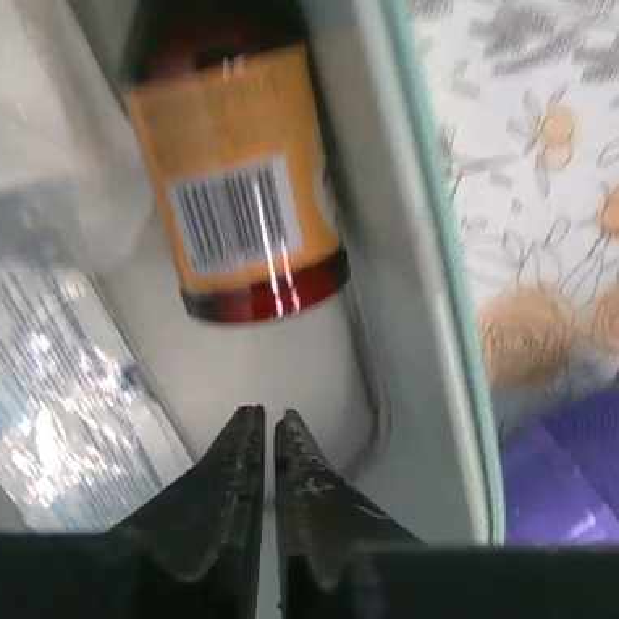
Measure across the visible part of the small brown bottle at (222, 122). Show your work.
Physical size: about 4.1 cm
Edge pixels: (137, 138), (315, 105)
Size in pixels = sqrt((315 - 137)^2 + (138 - 105)^2) = 181 px
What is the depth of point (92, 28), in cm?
18.1
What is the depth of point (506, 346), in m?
0.239
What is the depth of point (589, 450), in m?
0.216
